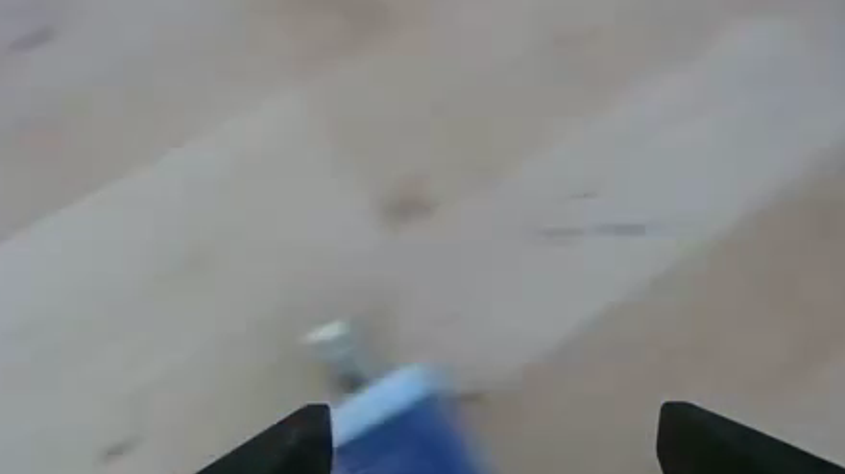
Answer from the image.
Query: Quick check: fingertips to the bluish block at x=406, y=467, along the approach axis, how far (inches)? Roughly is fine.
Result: approximately 1 inch
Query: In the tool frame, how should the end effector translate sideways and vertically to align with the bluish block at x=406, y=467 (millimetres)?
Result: left: 17 millimetres and down: 26 millimetres
